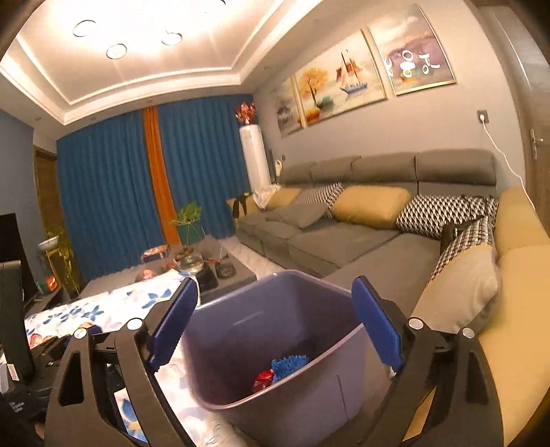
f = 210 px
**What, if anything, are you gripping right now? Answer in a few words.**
Nothing

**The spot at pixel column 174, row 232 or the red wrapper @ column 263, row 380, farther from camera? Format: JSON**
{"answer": "spot at pixel column 174, row 232"}

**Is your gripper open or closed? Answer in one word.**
Open

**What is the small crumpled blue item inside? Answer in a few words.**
The purple bin

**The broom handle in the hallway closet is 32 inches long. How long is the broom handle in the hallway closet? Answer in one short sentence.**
The broom handle is 32 inches long.

